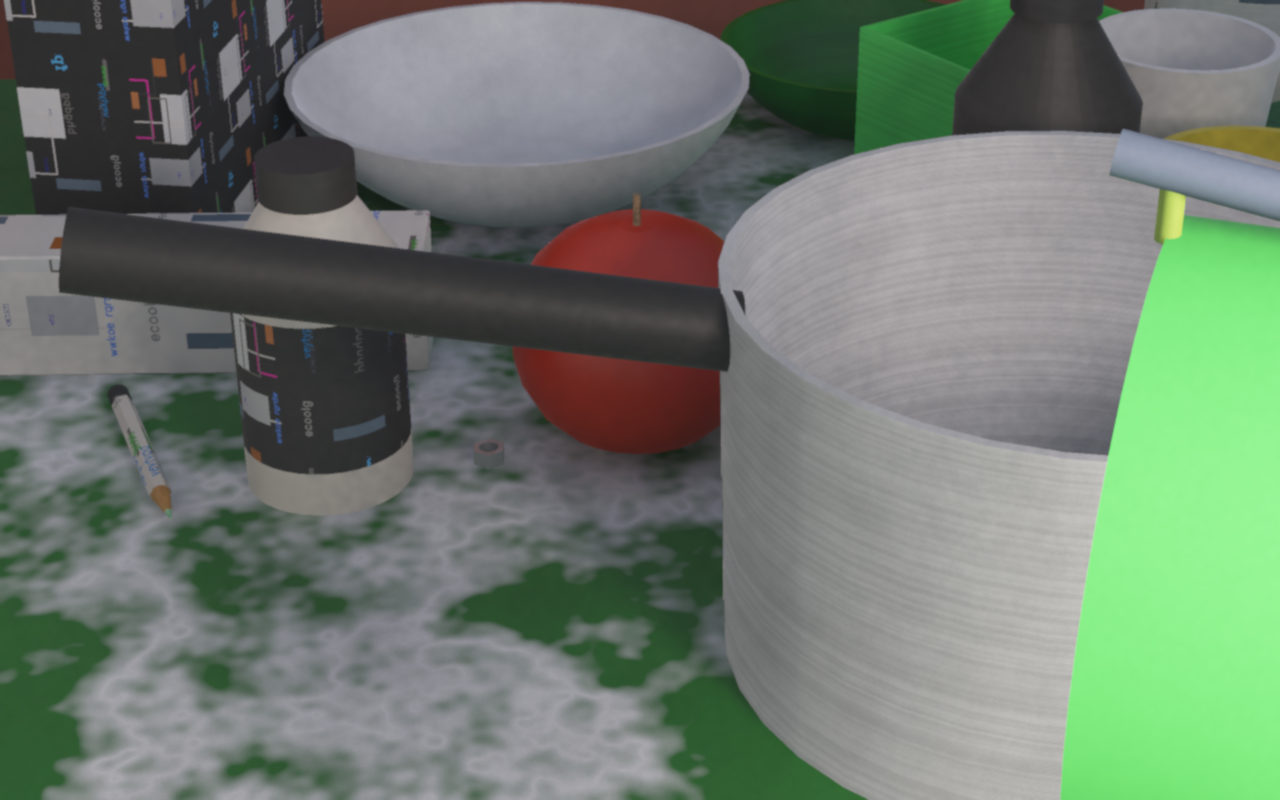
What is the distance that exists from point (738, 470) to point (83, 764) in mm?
191

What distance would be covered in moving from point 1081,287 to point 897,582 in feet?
0.619

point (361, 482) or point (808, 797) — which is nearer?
point (808, 797)

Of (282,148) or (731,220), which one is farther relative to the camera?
(731,220)

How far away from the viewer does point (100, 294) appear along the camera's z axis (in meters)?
0.553

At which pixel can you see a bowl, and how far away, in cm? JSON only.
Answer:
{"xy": [519, 107], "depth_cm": 97.9}

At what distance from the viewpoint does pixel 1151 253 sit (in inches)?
26.84

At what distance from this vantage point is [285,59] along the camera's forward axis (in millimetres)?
914

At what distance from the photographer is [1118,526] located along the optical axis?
27.7 cm

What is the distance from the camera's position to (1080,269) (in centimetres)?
69.0

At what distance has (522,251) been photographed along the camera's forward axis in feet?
2.865

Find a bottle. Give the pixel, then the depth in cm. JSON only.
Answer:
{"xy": [315, 374], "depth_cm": 67.7}

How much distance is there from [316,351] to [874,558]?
8.30 inches

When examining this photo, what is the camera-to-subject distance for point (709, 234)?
717 mm

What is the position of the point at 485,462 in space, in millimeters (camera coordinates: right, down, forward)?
(-50, 20, 725)

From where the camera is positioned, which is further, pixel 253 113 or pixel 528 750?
pixel 253 113

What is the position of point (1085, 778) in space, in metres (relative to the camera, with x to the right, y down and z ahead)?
(0.058, 0.049, 0.288)

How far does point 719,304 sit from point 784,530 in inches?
2.39

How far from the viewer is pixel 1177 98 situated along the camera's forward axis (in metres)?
0.762
